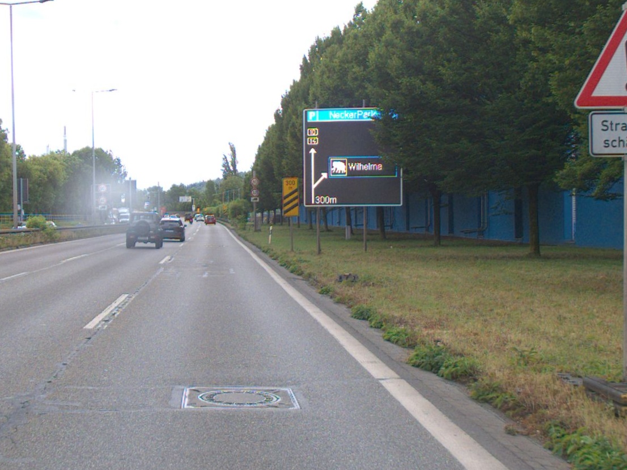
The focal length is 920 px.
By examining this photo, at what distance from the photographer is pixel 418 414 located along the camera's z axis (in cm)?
735

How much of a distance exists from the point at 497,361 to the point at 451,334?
193cm

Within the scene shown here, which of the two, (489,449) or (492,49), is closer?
(489,449)

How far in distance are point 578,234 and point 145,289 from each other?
2553 centimetres

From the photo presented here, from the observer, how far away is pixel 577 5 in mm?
18553

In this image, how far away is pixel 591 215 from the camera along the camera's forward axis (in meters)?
38.1

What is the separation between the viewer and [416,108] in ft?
95.3

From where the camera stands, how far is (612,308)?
13.6 m

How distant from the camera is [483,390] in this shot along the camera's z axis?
839cm

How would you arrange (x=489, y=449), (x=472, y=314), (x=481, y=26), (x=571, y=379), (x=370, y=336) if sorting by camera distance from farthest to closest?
(x=481, y=26), (x=472, y=314), (x=370, y=336), (x=571, y=379), (x=489, y=449)

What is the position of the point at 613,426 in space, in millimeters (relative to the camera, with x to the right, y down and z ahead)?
(2023, 1235, 6437)

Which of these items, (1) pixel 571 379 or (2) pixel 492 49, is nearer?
(1) pixel 571 379

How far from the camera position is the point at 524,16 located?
18.1 metres

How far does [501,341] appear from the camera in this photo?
10692mm

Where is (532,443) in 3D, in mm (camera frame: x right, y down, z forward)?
(1520, 1389, 6589)

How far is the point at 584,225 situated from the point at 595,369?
3198cm

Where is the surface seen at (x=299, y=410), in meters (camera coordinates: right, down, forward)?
(-0.11, 1.34, 7.36)

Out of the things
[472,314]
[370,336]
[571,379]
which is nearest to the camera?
[571,379]

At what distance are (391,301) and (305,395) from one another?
7.54 metres

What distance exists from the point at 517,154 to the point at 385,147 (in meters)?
4.81

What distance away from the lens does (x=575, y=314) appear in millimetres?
12734

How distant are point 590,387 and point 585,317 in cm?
509

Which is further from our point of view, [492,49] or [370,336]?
[492,49]
